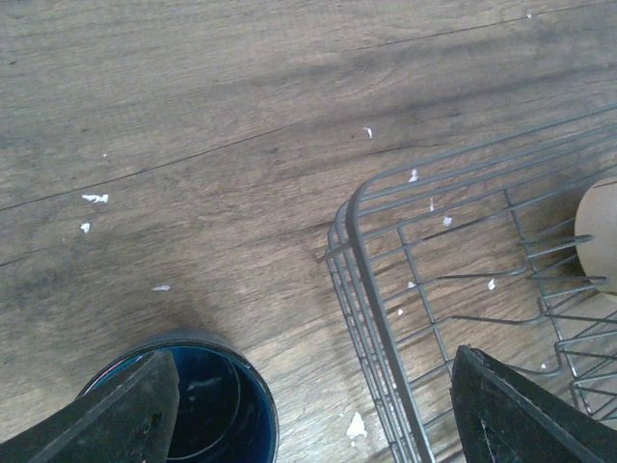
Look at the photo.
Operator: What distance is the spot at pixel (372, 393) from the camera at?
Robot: The camera is 27 cm from the spot at pixel (372, 393).
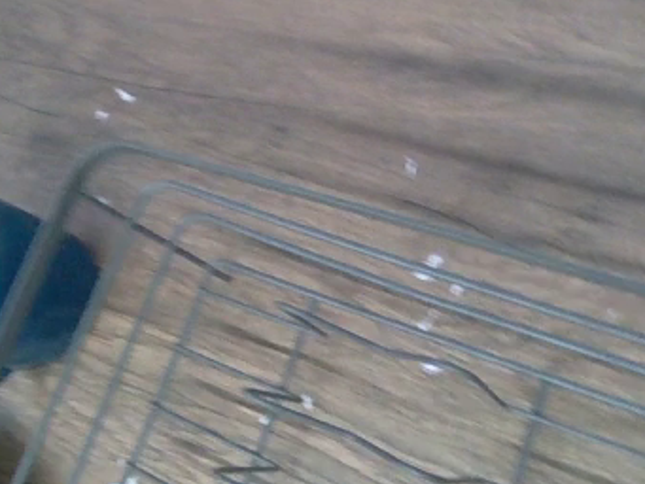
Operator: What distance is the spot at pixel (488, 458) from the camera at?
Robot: The camera is 32 cm from the spot at pixel (488, 458).
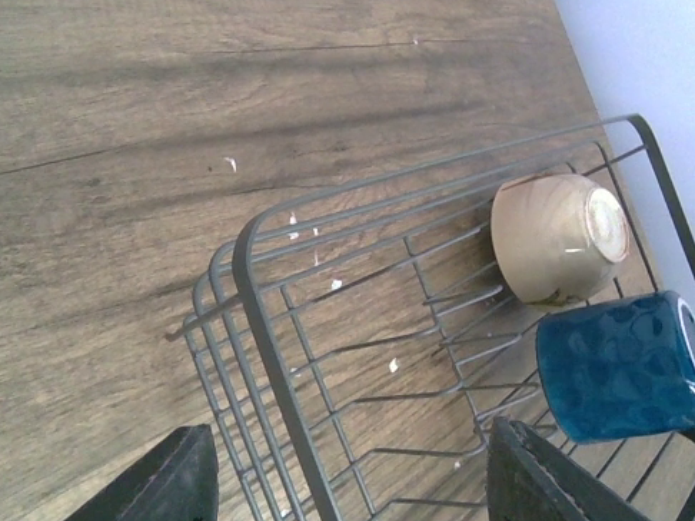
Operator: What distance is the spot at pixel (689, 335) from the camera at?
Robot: The camera is 33 cm from the spot at pixel (689, 335).
